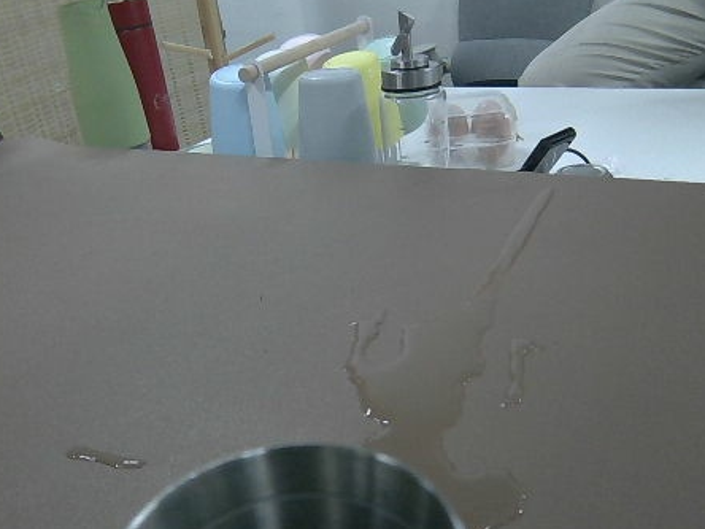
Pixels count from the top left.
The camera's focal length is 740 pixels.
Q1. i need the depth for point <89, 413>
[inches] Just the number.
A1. 13.1

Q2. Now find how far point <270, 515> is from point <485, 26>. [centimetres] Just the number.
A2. 233.0

